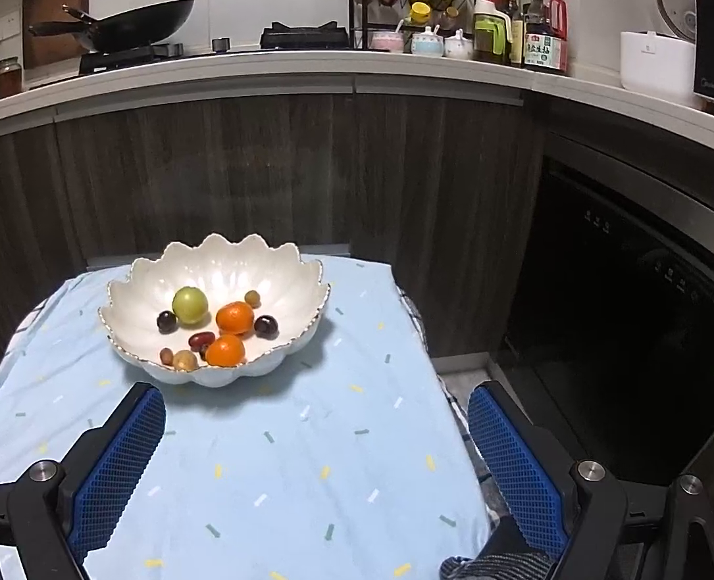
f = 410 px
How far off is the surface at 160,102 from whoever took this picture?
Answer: approximately 62.0 centimetres
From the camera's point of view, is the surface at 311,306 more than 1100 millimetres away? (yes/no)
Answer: no
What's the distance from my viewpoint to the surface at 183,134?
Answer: approximately 66.1 centimetres
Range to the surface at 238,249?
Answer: approximately 58.3 centimetres
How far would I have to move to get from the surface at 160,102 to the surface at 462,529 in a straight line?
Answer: approximately 77.3 centimetres
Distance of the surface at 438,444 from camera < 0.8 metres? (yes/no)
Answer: yes
